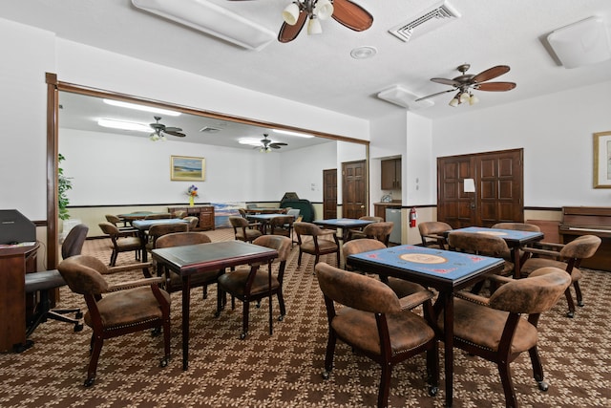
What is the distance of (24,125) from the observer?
285cm

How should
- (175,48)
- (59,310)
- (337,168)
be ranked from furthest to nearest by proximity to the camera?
(337,168) → (175,48) → (59,310)

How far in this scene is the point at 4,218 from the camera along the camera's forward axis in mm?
2602

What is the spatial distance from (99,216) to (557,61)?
34.2ft

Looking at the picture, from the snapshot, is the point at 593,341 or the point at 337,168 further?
the point at 337,168

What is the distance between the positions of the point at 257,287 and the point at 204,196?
26.1ft

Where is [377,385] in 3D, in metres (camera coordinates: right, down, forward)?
(0.48, 1.20, 1.82)

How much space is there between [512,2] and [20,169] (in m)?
5.14

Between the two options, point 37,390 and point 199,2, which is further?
point 199,2

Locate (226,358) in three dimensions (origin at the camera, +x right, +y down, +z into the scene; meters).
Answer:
(-0.61, 1.20, 2.14)

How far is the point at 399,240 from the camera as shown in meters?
6.42

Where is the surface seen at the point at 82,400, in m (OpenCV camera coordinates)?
(-1.38, 1.22, 1.71)

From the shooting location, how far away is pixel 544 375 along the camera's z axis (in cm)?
192

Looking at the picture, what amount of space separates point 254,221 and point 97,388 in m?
4.59

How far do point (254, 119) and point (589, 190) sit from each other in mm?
5869

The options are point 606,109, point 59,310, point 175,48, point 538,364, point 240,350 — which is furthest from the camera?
point 606,109

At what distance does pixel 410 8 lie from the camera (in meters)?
2.66

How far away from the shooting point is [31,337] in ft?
8.06

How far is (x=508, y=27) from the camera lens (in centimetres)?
300

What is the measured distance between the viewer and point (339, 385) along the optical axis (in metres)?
1.83

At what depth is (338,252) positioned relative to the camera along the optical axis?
4535 mm

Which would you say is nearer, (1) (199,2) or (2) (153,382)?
(2) (153,382)

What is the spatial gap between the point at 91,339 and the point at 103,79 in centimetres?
299
